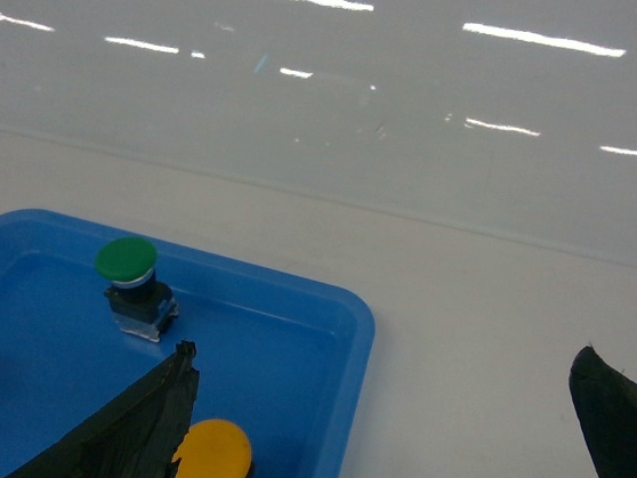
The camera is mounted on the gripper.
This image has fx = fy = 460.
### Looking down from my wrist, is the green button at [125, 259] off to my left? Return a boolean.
true

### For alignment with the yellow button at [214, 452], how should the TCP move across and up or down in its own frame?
left by 6.9 centimetres and down by 11.5 centimetres

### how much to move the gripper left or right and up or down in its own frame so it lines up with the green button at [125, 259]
left by 14.9 centimetres and down by 7.3 centimetres

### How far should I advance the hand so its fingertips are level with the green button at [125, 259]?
approximately 17.7 centimetres

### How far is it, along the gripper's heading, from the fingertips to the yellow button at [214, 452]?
approximately 6.6 centimetres

